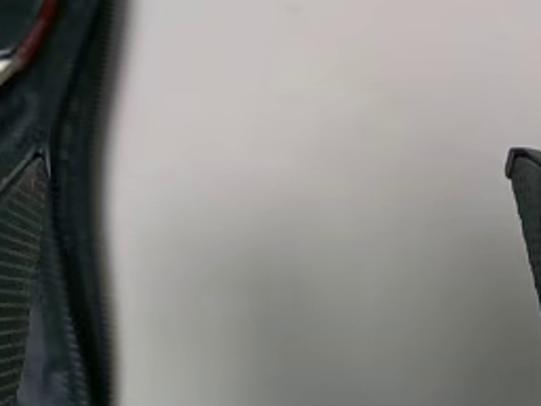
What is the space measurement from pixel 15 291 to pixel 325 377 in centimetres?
11.6

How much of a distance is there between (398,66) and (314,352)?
8.3 centimetres

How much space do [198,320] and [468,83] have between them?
9.9cm

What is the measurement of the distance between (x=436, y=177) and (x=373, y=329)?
4.4 cm

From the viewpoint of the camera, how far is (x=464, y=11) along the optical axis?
0.238 meters

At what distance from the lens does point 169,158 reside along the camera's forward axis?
0.753ft

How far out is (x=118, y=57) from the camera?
0.779 feet

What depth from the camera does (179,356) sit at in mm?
215

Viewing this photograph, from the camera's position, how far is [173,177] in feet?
0.748

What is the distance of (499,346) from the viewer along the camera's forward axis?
0.701 ft

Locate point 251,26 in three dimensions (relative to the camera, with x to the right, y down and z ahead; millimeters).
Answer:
(-5, -52, 239)

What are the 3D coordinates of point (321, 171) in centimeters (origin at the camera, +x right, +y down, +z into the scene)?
(1.4, -0.9, 22.7)

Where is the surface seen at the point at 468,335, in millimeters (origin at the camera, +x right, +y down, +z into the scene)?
(50, 33, 214)

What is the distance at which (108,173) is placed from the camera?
228 mm

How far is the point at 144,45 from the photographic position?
0.782 feet

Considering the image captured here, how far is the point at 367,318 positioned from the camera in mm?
216

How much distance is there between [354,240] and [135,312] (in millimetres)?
60

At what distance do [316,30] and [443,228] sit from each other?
0.067m
